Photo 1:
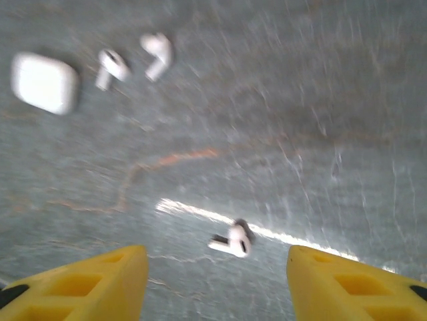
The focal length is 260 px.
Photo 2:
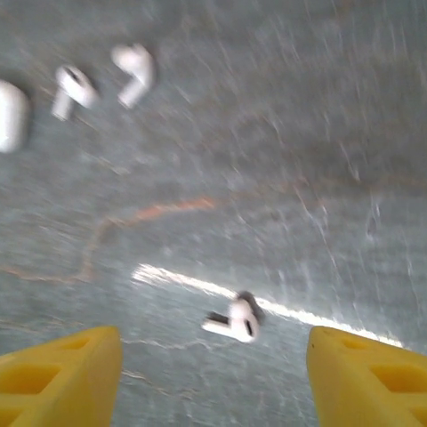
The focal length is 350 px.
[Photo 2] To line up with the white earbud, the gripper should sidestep left.
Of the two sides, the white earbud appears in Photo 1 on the left.
